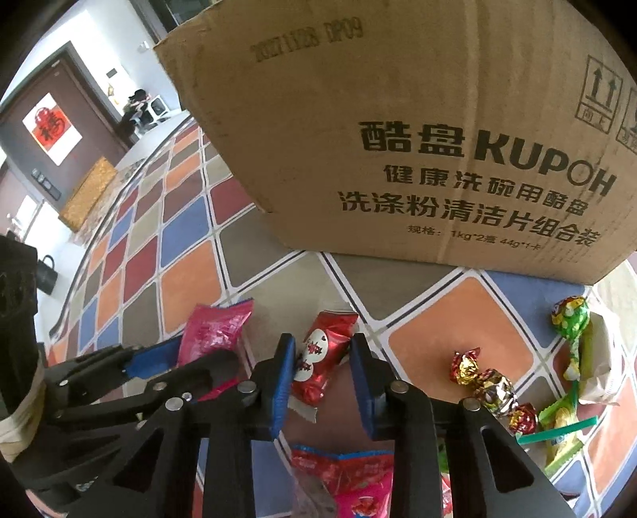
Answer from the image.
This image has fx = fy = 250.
Q: Edge to edge, how wide is the red snack packet at (326,344) (m)? Digits only.
A: 0.017
Q: How far do you reckon the red snack packet at (326,344) is from the cardboard box at (465,134) (m)? Digits only.
A: 0.100
Q: Of the two, the cardboard box at (465,134) and the red snack packet at (326,344), which one is farther back?
A: red snack packet
